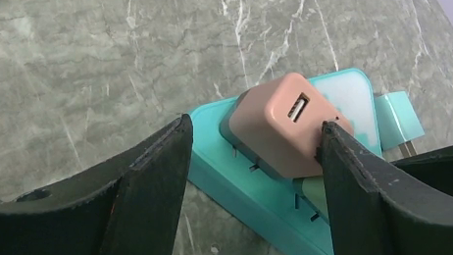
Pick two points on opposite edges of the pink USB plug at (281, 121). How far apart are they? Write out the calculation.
Real span ≈ 4.0 cm
Endpoints: (245, 92), (317, 151)
Apparent span = √((317 − 245)² + (151 − 92)²) = 93 px
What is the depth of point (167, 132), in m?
0.125
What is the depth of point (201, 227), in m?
0.185
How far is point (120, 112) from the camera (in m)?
0.184
